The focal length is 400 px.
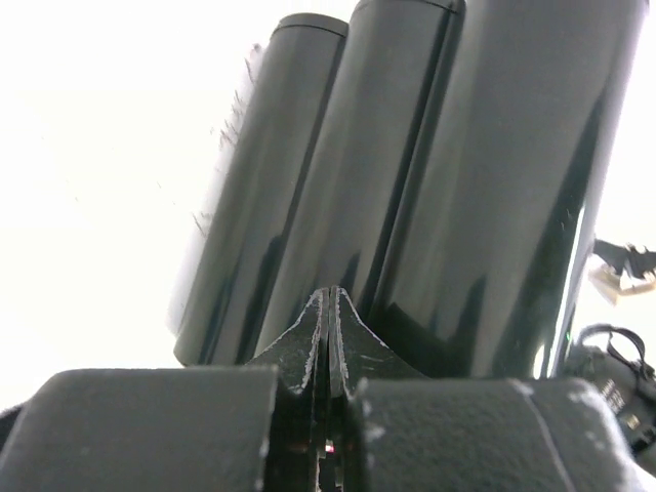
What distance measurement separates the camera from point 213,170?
22.6 centimetres

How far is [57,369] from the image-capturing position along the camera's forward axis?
183mm

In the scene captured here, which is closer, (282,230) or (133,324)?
(282,230)

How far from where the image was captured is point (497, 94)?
13.0 centimetres

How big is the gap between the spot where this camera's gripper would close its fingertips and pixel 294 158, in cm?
7.0

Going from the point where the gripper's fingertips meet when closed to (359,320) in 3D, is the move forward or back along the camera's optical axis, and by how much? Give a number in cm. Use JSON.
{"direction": "back", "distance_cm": 3.7}

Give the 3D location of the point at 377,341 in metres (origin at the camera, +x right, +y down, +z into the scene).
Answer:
(0.010, 0.023, 0.096)

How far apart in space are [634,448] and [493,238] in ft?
0.888

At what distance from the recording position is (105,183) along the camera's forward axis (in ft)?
0.609

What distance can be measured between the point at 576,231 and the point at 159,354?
20.7 cm

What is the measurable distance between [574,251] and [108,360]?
0.211 metres

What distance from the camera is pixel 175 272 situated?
0.220 m

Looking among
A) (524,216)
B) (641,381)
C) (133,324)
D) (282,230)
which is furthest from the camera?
(641,381)

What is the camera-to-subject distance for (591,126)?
12.3 cm

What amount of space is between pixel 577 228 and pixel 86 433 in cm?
13.5

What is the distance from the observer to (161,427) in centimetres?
3.1

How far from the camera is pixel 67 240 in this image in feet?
0.582

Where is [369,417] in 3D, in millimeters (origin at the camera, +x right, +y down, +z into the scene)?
(3, 14, 33)

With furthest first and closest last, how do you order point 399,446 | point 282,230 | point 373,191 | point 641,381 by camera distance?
point 641,381 → point 282,230 → point 373,191 → point 399,446

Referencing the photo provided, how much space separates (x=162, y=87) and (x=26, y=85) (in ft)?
0.185

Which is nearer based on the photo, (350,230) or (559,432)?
(559,432)

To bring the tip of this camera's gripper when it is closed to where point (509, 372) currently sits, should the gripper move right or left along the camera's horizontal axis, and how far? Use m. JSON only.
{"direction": "right", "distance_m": 0.056}

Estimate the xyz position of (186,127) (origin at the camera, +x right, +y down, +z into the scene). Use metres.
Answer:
(-0.078, -0.063, 0.210)

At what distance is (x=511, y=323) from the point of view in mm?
123

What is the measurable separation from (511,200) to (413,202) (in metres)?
0.034

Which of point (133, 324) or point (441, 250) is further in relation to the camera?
point (133, 324)

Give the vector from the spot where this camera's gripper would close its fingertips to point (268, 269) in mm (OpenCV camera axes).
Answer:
(-28, -9, 33)
